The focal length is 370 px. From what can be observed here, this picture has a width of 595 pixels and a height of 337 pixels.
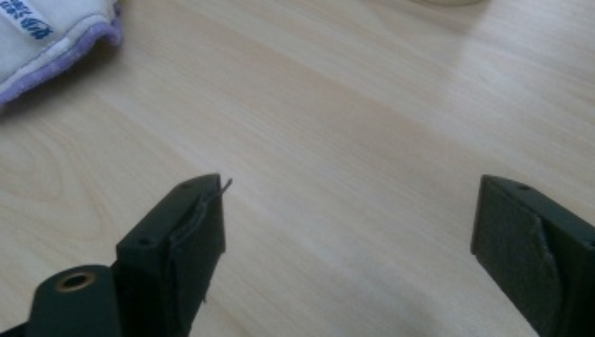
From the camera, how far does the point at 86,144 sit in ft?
0.591

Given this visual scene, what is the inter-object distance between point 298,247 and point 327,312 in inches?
1.04

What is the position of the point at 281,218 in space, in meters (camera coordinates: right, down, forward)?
(-0.006, 0.020, 0.151)

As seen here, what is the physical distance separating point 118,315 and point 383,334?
9.4 centimetres

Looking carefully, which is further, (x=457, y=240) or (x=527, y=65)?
(x=527, y=65)

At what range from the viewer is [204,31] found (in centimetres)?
22.2

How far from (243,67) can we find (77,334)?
0.555 feet

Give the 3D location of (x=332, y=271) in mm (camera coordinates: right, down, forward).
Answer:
(13, 38, 137)

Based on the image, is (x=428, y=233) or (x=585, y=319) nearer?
(x=585, y=319)

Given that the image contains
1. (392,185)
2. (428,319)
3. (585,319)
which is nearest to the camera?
(585,319)

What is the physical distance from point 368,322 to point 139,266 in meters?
0.088

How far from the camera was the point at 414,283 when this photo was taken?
0.434ft

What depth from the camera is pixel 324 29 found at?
0.709 ft

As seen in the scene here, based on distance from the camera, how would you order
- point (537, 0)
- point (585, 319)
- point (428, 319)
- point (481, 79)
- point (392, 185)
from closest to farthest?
point (585, 319) < point (428, 319) < point (392, 185) < point (481, 79) < point (537, 0)

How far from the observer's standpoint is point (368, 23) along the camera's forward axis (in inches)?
8.53

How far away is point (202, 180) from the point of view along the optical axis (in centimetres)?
9.4

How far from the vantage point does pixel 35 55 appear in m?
0.185

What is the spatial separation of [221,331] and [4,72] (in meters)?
0.163

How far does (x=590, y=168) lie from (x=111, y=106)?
0.740 ft

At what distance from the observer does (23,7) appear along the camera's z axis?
0.589 ft

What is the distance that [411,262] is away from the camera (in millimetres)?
137

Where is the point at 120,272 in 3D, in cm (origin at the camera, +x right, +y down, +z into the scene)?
(-3.1, 1.8, 6.6)

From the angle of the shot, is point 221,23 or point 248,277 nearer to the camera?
point 248,277
